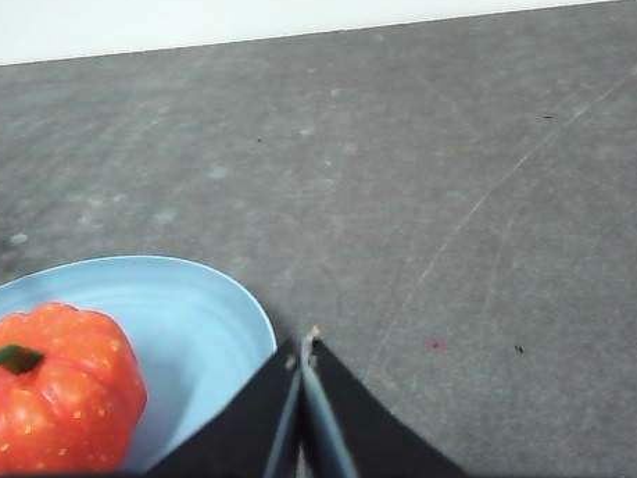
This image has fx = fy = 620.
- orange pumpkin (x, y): column 34, row 389
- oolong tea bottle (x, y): No oolong tea bottle visible.
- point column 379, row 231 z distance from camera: 38 centimetres.
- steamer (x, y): Not visible.
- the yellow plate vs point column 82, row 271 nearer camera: Not in view.
